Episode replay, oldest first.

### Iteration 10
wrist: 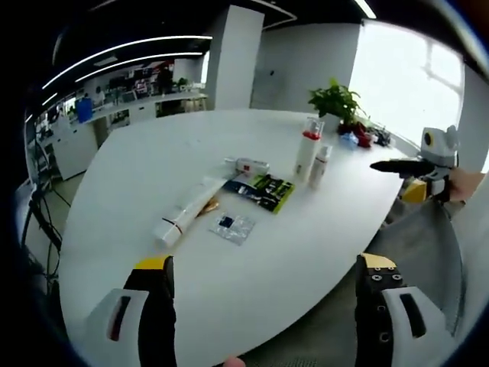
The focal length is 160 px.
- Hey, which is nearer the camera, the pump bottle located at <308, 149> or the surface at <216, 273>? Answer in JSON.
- {"answer": "surface at <216, 273>"}
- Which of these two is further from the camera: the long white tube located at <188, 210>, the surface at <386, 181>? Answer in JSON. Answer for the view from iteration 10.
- {"answer": "surface at <386, 181>"}

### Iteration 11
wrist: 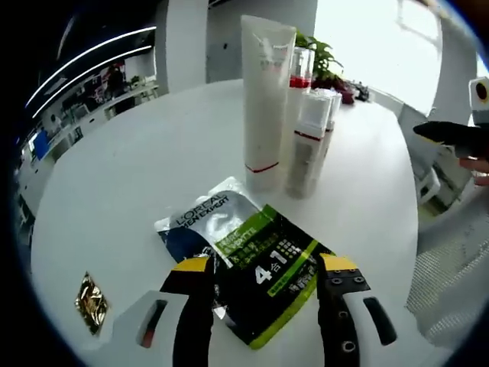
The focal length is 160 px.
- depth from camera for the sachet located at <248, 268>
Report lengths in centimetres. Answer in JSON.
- {"answer_cm": 12.8}
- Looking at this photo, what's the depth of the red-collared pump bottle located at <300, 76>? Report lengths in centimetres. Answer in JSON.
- {"answer_cm": 14.5}
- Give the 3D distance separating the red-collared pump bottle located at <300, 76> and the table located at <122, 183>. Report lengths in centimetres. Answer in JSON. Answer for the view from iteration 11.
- {"answer_cm": 29.9}
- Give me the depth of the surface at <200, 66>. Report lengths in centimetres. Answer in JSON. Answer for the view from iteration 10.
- {"answer_cm": 409.6}
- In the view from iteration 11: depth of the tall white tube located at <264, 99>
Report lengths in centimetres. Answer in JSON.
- {"answer_cm": 12.2}
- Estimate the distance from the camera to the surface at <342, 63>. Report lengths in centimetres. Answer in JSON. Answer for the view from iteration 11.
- {"answer_cm": 138.5}
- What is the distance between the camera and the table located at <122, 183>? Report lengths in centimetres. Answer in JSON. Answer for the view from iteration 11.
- {"answer_cm": 19.4}
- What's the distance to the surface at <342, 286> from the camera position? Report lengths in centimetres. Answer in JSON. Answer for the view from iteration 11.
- {"answer_cm": 6.7}
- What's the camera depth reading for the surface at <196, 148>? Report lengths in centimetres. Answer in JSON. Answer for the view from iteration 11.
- {"answer_cm": 26.9}
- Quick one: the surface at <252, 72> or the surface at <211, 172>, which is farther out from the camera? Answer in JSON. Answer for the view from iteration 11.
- {"answer": "surface at <211, 172>"}
